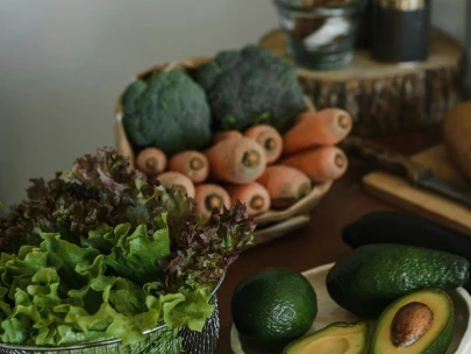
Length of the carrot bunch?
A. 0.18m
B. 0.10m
A
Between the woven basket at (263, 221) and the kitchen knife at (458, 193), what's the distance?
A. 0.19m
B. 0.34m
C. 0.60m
A
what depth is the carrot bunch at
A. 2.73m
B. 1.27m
B
